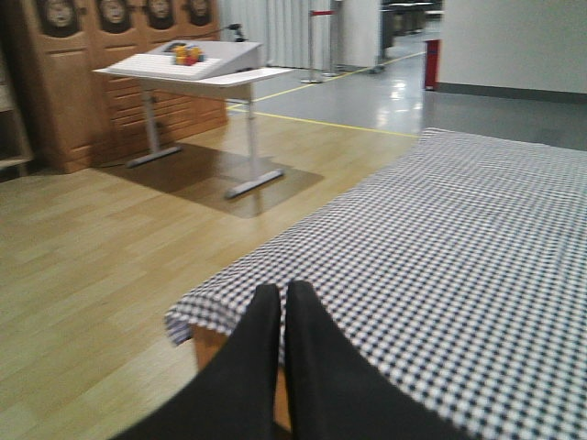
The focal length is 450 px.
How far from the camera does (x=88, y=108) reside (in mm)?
3158

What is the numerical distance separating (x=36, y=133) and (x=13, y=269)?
151.1cm

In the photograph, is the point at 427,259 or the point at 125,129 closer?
the point at 427,259

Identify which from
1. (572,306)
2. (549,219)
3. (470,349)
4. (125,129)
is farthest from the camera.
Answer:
(125,129)

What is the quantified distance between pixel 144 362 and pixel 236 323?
0.74m

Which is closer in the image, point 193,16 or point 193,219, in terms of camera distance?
point 193,219

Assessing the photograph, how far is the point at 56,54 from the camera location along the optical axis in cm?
289.8

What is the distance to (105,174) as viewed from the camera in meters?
3.12

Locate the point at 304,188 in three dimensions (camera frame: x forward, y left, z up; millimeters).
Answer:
(2756, -138, 83)

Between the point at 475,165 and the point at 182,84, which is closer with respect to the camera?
the point at 475,165

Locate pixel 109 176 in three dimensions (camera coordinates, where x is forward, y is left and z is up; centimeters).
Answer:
(307.6, 116.5, 17.3)

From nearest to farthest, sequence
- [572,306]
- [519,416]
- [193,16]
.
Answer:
[519,416] < [572,306] < [193,16]

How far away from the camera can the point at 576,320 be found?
2.511ft

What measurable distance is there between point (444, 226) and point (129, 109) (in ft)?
9.45

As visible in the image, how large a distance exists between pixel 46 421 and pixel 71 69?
2389 mm

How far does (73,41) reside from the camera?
297.0 centimetres

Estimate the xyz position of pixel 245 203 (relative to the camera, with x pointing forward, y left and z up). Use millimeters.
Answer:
(2591, 211, -12)

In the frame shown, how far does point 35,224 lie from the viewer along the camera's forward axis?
7.978 ft

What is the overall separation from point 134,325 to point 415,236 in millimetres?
1070

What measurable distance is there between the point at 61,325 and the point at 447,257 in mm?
1369

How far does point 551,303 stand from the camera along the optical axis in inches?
31.78

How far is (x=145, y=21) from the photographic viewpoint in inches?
132.18

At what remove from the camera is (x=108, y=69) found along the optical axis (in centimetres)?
290.2
